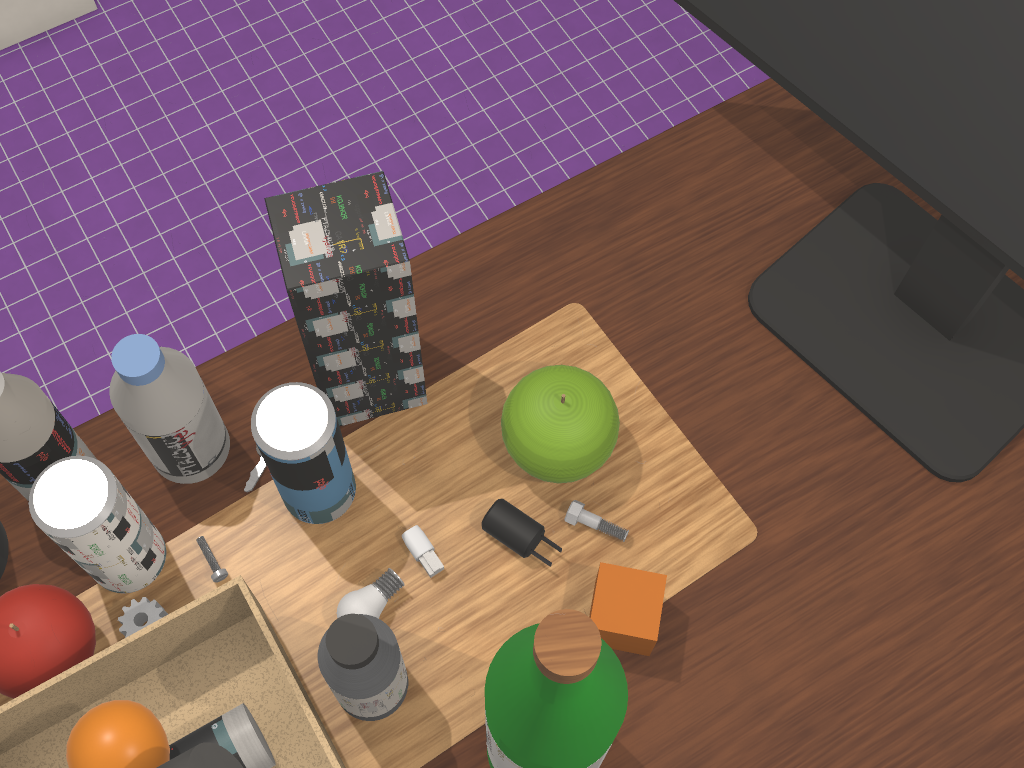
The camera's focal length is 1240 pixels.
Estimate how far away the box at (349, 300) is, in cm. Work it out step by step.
Physical span ~ 7.4 cm
Opposite edges: (294, 314), (412, 285)
Apparent span = sqrt((412 - 294)**2 + (314 - 285)**2) = 122 px
Depth = focal length * physical span / apparent span = 1240 * 7.4 / 122 = 75.2 cm
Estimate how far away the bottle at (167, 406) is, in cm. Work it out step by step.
Physical span ~ 5.5 cm
Opposite edges: (128, 428), (204, 386)
Apparent span = sqrt((204 - 128)**2 + (428 - 386)**2) = 87 px
Depth = focal length * physical span / apparent span = 1240 * 5.5 / 87 = 78.4 cm
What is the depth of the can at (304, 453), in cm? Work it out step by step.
Physical span ~ 5.0 cm
Opposite edges: (268, 468), (342, 438)
Apparent span = sqrt((342 - 268)**2 + (468 - 438)**2) = 80 px
Depth = focal length * physical span / apparent span = 1240 * 5.0 / 80 = 77.5 cm
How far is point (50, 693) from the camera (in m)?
0.78
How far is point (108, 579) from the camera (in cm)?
83.0
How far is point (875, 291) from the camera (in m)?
0.96
